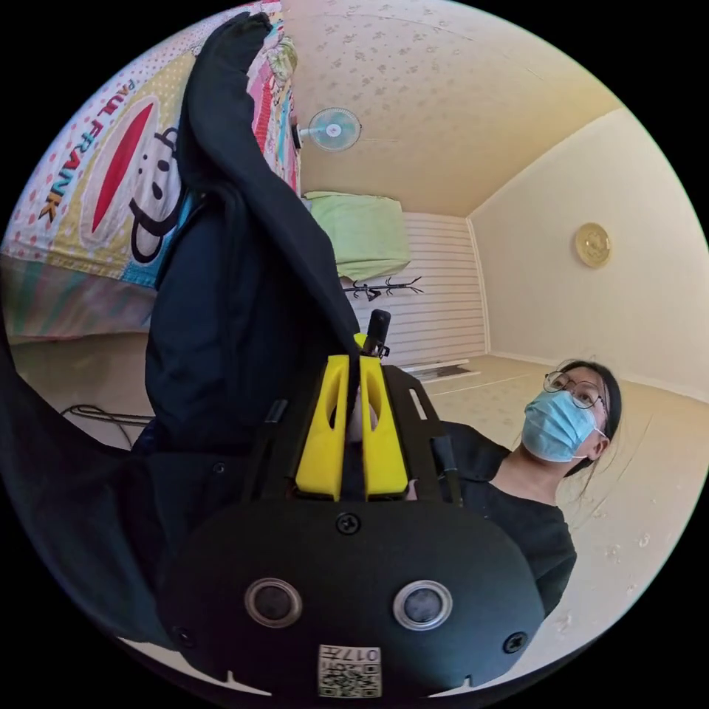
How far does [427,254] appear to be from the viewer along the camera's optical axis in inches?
88.08

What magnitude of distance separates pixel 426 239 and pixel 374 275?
902 mm

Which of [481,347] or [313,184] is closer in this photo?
[313,184]

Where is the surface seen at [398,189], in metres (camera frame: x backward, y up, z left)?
(-1.716, 1.811, -0.420)

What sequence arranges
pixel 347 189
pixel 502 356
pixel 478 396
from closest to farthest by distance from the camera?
pixel 478 396 → pixel 347 189 → pixel 502 356

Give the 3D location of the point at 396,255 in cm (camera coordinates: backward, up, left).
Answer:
(-197.9, 111.0, -39.3)

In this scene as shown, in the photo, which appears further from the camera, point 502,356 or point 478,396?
point 502,356

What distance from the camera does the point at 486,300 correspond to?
7.815ft

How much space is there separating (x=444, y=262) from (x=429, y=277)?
0.310 m

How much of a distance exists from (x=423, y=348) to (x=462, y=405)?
4.426 feet

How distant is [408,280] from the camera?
223.2 centimetres

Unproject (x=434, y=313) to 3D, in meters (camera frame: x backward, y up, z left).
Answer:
(-2.355, 0.579, -0.912)

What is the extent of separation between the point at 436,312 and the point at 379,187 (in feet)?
5.087

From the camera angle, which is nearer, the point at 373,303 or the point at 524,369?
the point at 524,369

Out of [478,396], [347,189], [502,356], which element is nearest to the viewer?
[478,396]

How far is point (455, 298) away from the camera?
2.368m

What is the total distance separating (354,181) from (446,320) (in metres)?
1.870

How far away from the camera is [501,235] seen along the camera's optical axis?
1.779 metres

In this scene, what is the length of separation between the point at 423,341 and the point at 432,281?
74.2 cm

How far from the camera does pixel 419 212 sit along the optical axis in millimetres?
2158

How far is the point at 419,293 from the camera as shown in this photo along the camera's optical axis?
2.288m

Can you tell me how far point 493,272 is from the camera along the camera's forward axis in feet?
6.919

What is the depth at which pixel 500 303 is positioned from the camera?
2.132 metres
